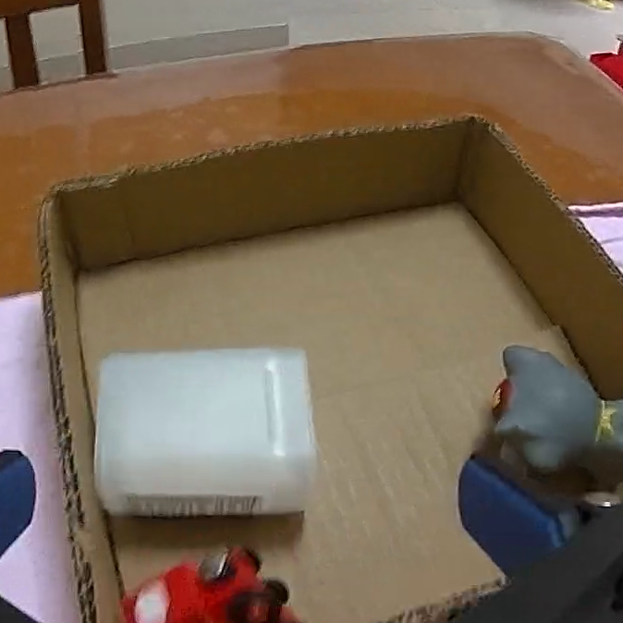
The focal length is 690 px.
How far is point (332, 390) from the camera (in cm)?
32.3
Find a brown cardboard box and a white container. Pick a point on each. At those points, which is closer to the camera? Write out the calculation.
Brown cardboard box: at (406, 252), depth ≈ 38.9 cm
White container: at (196, 432), depth ≈ 25.3 cm
Depths: 25.3 < 38.9
Closer: white container
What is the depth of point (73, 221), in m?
0.348
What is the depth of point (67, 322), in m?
0.308
